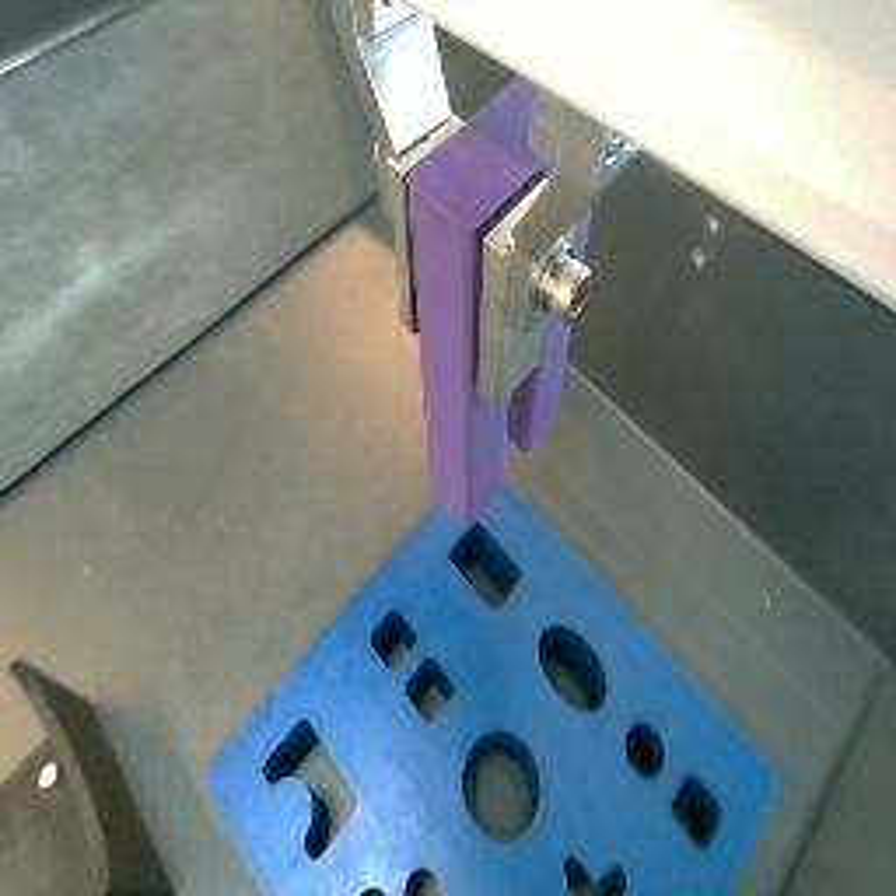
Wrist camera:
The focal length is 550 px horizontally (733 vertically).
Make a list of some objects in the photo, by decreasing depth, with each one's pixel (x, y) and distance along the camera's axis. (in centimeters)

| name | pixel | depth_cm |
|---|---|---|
| black metal bracket | [71, 824] | 34.1 |
| blue board with holes | [484, 715] | 31.8 |

